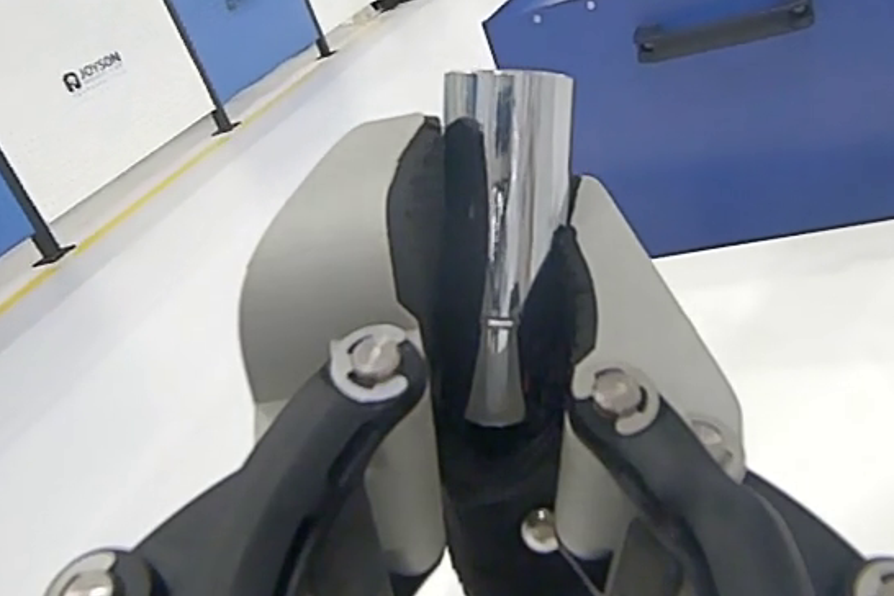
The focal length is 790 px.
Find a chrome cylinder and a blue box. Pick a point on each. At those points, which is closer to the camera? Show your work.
Chrome cylinder: pixel (521, 113), depth ≈ 11.6 cm
Blue box: pixel (783, 48), depth ≈ 63.0 cm
Depths: 11.6 < 63.0
Closer: chrome cylinder
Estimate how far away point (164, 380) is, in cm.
204.5
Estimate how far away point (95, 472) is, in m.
1.761
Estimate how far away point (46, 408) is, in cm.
211.9
